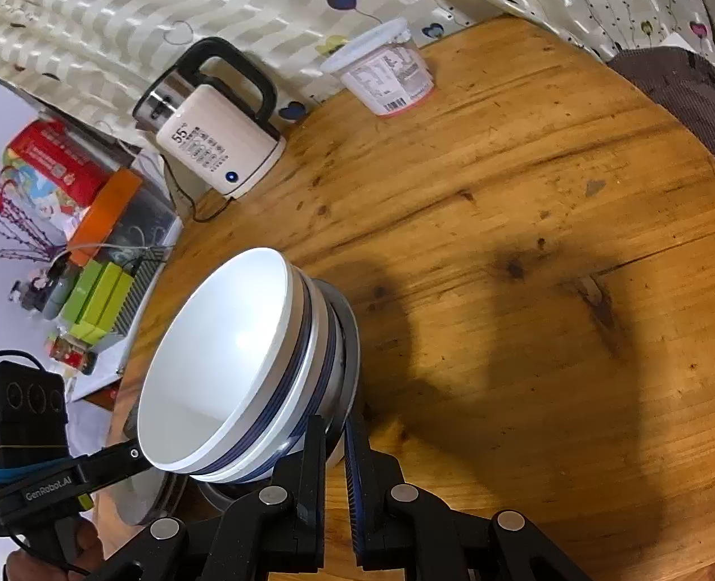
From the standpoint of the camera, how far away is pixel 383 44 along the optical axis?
11.28 inches

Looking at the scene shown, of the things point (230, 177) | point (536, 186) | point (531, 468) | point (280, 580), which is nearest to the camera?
point (531, 468)

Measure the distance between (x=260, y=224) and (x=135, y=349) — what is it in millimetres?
330

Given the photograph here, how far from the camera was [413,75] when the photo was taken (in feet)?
1.057

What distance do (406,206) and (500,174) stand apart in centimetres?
7.6

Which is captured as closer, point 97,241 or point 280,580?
point 280,580

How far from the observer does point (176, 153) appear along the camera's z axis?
46.1cm

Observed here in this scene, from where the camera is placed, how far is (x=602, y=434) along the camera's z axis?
10.7 cm

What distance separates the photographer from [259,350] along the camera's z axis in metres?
0.176

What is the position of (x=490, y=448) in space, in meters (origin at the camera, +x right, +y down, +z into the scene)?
(0.061, 0.067, 0.134)

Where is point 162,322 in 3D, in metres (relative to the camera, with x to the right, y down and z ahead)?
(-0.294, 0.042, 0.464)

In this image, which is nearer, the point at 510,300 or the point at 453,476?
the point at 453,476

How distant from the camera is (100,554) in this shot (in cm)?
13.4

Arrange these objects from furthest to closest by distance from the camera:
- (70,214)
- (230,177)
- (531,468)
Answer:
(70,214)
(230,177)
(531,468)

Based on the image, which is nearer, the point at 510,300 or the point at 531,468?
the point at 531,468

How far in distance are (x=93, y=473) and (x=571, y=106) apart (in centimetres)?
40.2

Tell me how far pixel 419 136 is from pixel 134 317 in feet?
2.087

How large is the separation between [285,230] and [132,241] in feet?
1.942

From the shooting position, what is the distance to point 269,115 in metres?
0.485

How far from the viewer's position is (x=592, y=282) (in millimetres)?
144

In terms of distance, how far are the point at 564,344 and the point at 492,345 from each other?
0.121 ft

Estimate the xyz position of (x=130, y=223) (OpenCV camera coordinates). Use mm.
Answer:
(-554, -186, 716)

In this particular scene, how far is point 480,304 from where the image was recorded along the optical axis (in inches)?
6.99
